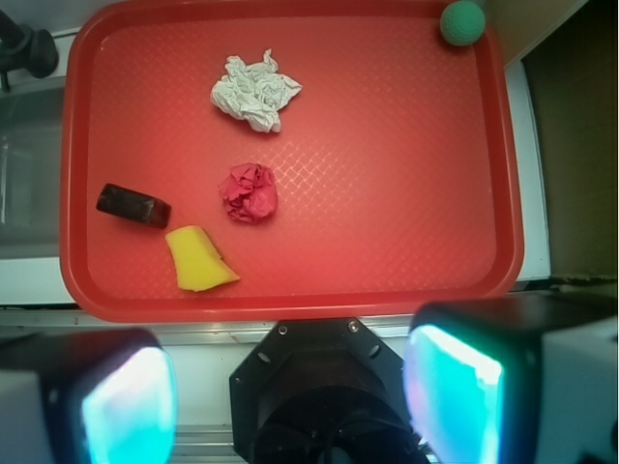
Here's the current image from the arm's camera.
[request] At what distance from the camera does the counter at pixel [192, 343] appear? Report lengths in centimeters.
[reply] 27.9
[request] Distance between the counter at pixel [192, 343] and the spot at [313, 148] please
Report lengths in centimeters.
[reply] 20.5
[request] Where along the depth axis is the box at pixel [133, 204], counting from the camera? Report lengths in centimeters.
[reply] 24.1
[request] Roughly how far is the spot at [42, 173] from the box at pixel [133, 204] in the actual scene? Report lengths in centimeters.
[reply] 13.3
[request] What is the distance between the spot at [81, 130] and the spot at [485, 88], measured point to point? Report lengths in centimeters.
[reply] 38.3
